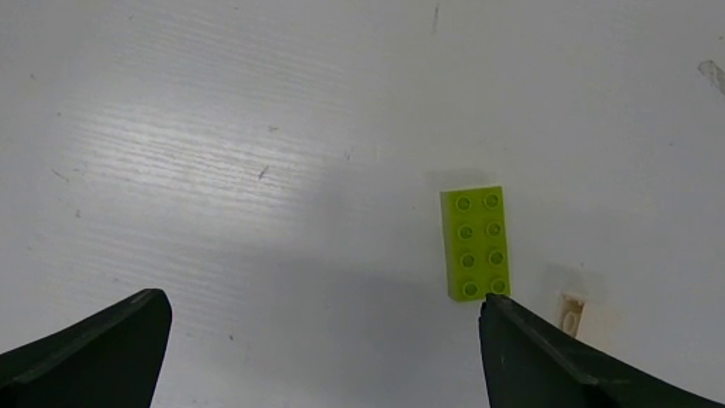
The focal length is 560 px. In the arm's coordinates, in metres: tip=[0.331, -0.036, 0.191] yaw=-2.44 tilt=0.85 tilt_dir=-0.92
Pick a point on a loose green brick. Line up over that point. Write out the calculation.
Loose green brick: at (476, 242)
Spot straight below the gripper: (309, 259)
Gap right in the picture ≈ 0.094 m
Gap up in the picture ≈ 0.012 m
Picture right, in the arm's axes = (cos(yaw), sin(yaw)) = (cos(-2.44), sin(-2.44)) = (-0.764, -0.645)
Picture up, in the arm's axes = (-sin(yaw), cos(yaw)) = (0.645, -0.764)
Move = gap right × picture right + gap up × picture up = 0.094 × (-0.764, -0.645) + 0.012 × (0.645, -0.764) = (-0.064, -0.070) m
New position = tip + move = (0.331, -0.036) + (-0.064, -0.070) = (0.267, -0.106) m
Length of the move = √((-0.064)² + (-0.070)²) = 0.095 m
Lined up before the move (within 0.02 m)? 0.095 ≥ 0.02, so no
